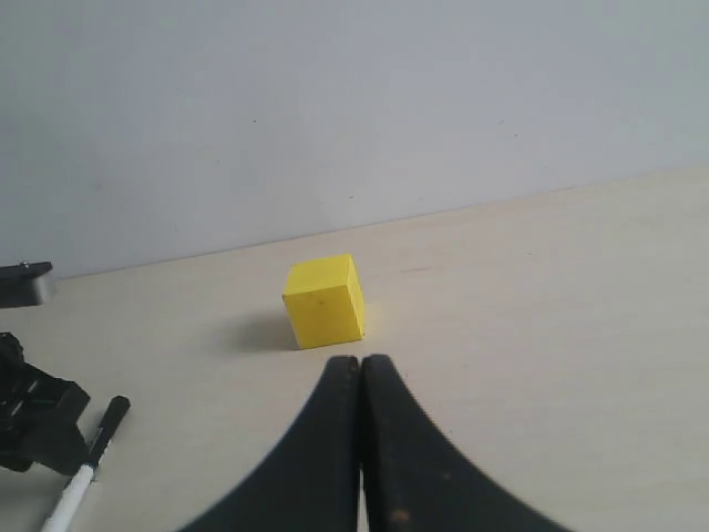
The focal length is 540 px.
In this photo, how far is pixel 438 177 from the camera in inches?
25.85

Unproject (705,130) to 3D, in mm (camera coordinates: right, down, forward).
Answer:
(394, -127, 617)

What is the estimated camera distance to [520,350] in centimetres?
40.4

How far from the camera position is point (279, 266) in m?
0.64

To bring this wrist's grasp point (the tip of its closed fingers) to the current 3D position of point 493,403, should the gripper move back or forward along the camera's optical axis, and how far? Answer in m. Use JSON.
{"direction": "forward", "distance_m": 0.243}

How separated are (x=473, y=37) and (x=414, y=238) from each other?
0.23m

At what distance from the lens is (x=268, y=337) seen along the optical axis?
19.68 inches

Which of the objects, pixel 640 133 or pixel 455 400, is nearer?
pixel 455 400

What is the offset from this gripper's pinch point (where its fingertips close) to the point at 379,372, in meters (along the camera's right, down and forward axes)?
(0.004, -0.008, -0.013)

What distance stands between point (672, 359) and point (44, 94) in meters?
0.68

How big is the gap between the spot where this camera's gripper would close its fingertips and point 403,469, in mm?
46

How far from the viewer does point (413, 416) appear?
9.0 centimetres

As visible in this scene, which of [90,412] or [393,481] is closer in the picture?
[393,481]

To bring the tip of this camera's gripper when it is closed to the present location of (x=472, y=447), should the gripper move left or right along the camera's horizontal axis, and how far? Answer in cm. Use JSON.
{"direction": "right", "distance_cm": 7.1}

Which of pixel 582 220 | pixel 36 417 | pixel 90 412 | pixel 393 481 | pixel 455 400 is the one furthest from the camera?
pixel 582 220

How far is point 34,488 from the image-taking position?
1.230ft

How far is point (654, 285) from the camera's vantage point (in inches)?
17.41

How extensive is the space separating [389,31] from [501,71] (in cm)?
13.0

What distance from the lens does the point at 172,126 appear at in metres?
0.65

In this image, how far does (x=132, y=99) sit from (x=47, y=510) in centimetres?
44.7

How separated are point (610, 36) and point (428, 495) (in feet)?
2.06

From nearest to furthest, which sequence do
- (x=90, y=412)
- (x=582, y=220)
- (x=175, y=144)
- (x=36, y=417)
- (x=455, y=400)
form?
1. (x=36, y=417)
2. (x=455, y=400)
3. (x=90, y=412)
4. (x=582, y=220)
5. (x=175, y=144)

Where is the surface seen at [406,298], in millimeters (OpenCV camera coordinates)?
(49, 51, 508)

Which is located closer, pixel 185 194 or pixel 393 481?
pixel 393 481

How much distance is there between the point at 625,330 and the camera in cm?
40.1

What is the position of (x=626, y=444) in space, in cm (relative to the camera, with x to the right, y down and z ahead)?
(15.5, 11.4, 31.3)

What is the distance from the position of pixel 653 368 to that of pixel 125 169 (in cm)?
59.7
